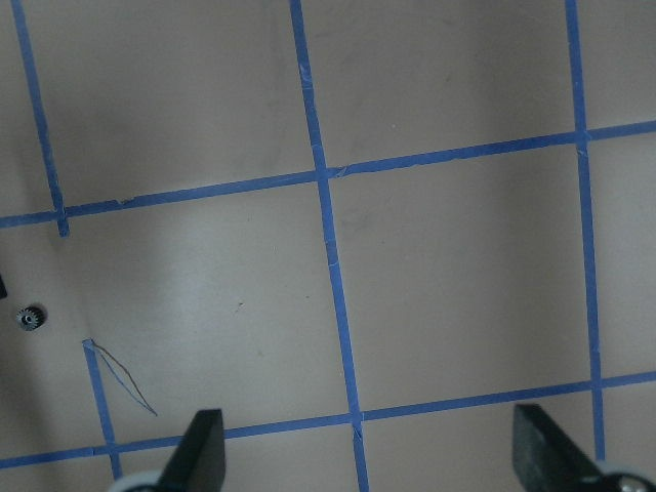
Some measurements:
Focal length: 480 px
Estimate the straight-line distance from the gripper tips to the small black toothed bearing gear. No need to be exact. Answer in a sentence.
Answer:
Measured at the fingertips, my distance to the small black toothed bearing gear is 16 in.
